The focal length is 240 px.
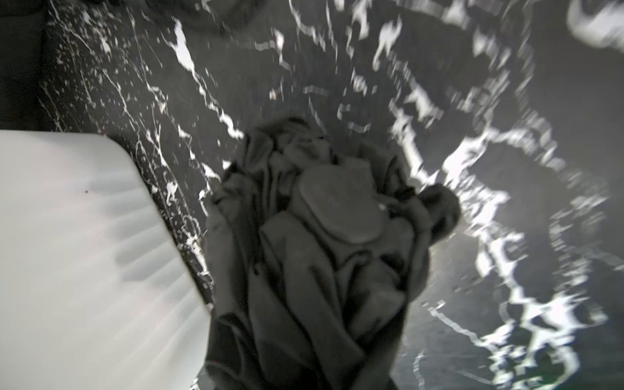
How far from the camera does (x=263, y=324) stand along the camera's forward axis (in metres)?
0.067

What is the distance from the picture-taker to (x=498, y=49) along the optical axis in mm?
132

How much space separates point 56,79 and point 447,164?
31.6cm

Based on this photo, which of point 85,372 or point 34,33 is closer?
point 85,372

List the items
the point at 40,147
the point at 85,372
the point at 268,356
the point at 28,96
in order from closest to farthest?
the point at 268,356
the point at 85,372
the point at 40,147
the point at 28,96

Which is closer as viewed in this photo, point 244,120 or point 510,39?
point 510,39

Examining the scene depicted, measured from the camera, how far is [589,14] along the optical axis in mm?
121

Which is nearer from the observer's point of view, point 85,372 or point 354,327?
point 354,327

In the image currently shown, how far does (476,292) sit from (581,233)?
6.5 centimetres

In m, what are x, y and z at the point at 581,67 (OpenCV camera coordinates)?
(0.135, -0.060, 0.127)

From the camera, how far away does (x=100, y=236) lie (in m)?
0.154

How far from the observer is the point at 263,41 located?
0.518 ft

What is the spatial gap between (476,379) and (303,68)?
246mm

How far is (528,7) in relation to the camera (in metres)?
0.125

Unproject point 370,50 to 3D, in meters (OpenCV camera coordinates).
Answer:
(0.034, -0.079, 0.146)

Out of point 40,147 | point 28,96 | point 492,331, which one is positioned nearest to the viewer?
point 40,147

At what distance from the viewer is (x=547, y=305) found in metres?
0.159

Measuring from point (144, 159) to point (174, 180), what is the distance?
1.26 inches

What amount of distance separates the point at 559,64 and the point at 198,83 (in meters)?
0.215

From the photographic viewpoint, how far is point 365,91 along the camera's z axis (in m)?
0.152

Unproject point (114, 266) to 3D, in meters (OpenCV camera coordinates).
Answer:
(-0.131, 0.044, 0.156)

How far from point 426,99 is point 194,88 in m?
0.158

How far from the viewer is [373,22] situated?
0.142 m
